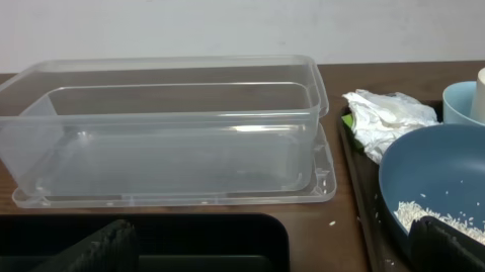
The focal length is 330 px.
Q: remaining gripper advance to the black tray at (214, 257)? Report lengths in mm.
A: approx. 121 millimetres
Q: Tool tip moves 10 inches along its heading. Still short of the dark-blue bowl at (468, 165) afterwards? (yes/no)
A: no
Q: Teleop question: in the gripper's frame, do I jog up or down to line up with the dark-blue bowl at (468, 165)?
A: down
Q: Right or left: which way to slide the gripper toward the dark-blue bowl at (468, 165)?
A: right
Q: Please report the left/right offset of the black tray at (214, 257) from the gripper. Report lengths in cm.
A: 4.7 centimetres left
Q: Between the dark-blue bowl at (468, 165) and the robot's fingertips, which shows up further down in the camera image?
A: the robot's fingertips
